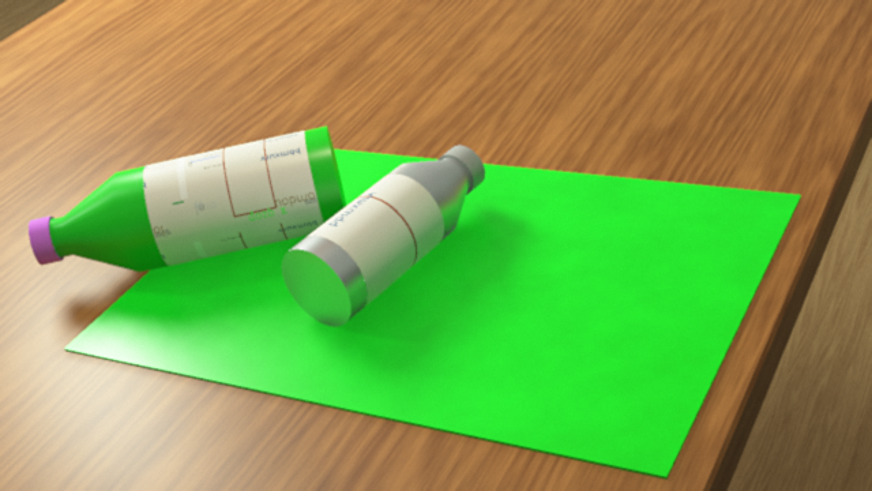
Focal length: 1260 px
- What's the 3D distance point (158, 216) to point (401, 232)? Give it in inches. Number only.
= 6
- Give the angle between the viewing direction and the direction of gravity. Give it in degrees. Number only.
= 58
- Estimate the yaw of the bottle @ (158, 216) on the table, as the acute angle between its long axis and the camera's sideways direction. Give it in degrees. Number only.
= 8
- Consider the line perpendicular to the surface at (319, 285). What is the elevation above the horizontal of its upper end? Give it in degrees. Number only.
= 0
